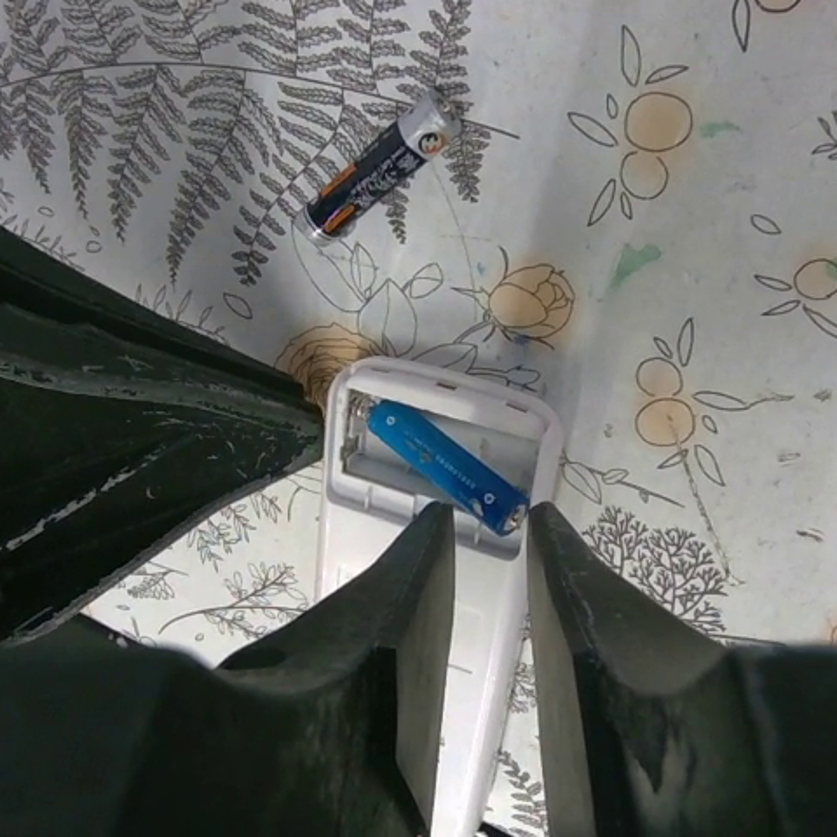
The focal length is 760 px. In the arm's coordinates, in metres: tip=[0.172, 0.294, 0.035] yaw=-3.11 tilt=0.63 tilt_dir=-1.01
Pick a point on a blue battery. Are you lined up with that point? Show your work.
Blue battery: pixel (417, 440)
Spot straight below the gripper: (509, 495)
Gap right in the image ≈ -0.022 m
Gap up in the image ≈ 0.009 m
Image right, in the arm's axes = (cos(yaw), sin(yaw)) = (cos(-3.11), sin(-3.11)) = (-1.000, -0.032)
Image up, in the arm's axes = (-sin(yaw), cos(yaw)) = (0.032, -1.000)
Move = gap right × image right + gap up × image up = -0.022 × (-1.000, -0.032) + 0.009 × (0.032, -1.000) = (0.022, -0.008) m
Target = tip + move = (0.172, 0.294) + (0.022, -0.008) = (0.194, 0.286) m
Distance to move = √(0.022² + (-0.008)²) = 0.023 m
Lined up (within 0.02 m)? 0.023 ≥ 0.02, so no
